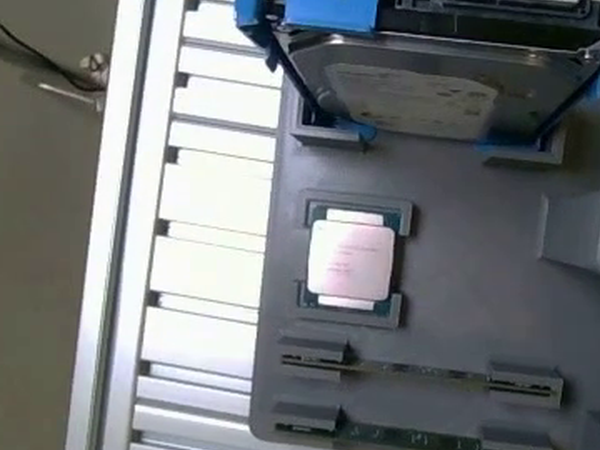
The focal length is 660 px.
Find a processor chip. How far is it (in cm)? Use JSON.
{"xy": [352, 252], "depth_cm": 33.0}
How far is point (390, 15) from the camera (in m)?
0.188
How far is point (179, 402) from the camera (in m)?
0.368
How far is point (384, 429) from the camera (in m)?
0.349
